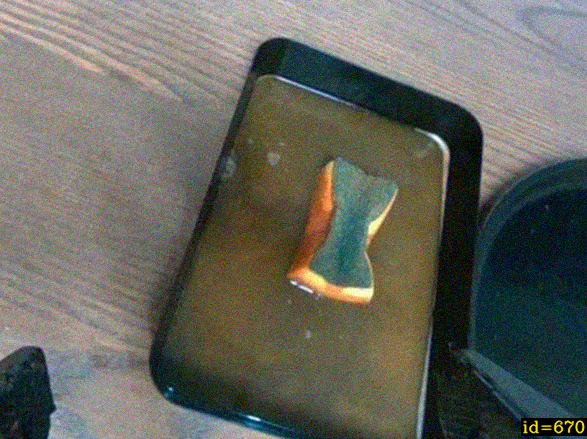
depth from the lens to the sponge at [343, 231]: 356 mm
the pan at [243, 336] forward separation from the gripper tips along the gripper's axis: 193 mm
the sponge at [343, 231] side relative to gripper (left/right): right
